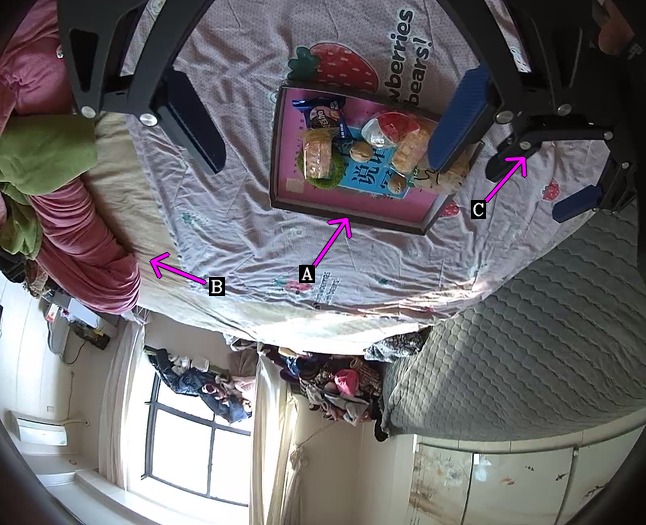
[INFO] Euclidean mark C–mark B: 98 cm
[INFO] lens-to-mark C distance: 11 cm
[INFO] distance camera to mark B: 73 cm
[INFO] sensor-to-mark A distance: 47 cm
